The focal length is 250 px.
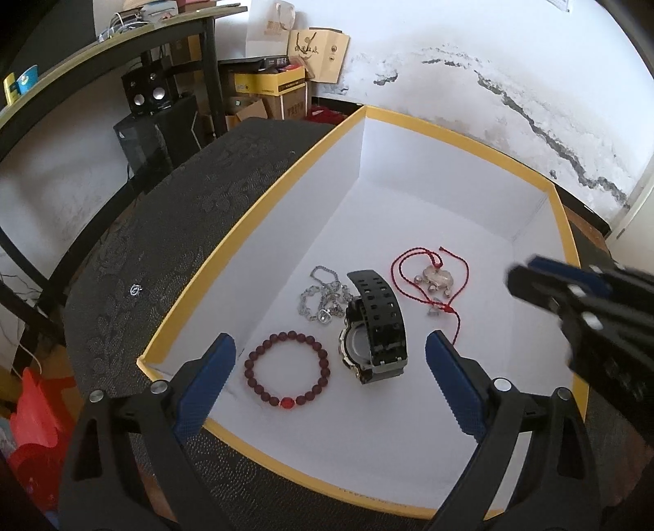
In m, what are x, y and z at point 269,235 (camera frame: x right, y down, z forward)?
(-0.040, -0.020, 0.169)

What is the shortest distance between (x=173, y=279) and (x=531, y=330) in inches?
14.36

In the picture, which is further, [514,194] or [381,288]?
[514,194]

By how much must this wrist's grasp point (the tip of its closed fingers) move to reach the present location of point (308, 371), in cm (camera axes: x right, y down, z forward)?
(-1.5, 5.0, 5.8)

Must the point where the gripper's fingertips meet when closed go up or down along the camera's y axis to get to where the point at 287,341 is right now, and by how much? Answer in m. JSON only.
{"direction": "down", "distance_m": 0.029}

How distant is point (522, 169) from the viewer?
7.88 inches

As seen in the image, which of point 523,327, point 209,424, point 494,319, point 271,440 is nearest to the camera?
point 209,424

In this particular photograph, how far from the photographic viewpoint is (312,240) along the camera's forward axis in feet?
0.841

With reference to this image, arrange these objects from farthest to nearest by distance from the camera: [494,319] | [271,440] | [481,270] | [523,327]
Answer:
[481,270]
[494,319]
[523,327]
[271,440]

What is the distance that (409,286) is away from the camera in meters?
0.236

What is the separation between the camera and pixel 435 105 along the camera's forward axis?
1.157 metres

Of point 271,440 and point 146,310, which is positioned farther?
point 146,310

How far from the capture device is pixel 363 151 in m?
0.291

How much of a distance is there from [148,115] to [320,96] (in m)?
1.145

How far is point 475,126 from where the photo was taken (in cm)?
113.3

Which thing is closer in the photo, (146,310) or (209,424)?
(209,424)

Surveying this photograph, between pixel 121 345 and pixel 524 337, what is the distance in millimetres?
404

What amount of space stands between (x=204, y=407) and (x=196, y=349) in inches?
2.44

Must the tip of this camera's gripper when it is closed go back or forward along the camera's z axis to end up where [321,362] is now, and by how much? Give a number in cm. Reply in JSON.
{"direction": "forward", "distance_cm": 6.2}

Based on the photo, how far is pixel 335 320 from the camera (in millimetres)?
214

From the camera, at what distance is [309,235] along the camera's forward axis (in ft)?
0.794

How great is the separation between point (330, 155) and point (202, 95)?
0.904 meters

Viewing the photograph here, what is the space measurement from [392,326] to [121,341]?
260 mm

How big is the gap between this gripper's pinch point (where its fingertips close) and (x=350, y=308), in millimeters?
73

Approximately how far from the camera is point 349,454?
15.0 centimetres

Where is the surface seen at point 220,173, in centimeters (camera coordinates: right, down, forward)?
(-16.0, -13.6, 33.2)

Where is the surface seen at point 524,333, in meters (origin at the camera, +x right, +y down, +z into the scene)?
(0.192, 0.067, 0.183)
